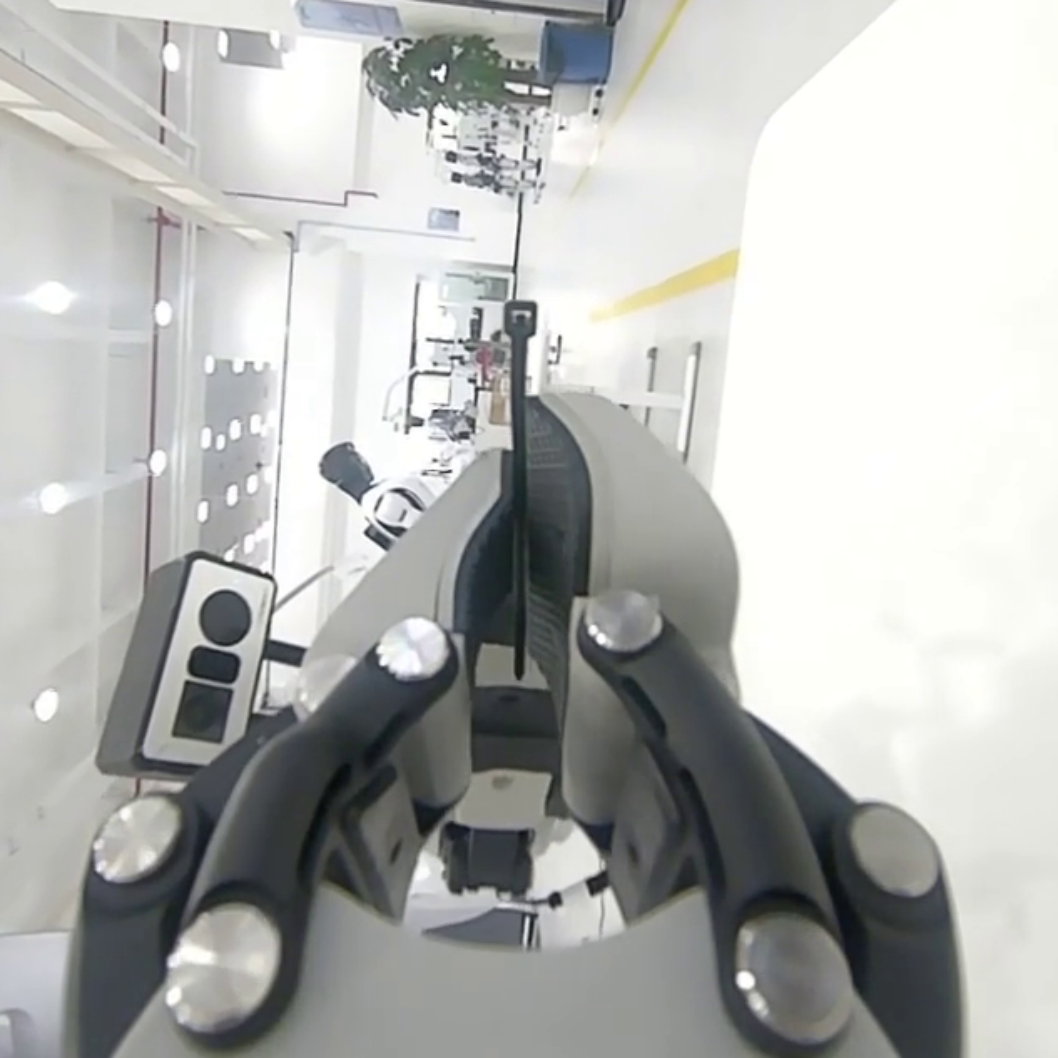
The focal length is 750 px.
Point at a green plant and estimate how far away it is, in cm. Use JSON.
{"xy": [447, 67], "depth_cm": 519.8}
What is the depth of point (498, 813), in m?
0.21
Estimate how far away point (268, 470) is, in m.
7.27
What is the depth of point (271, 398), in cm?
721.5
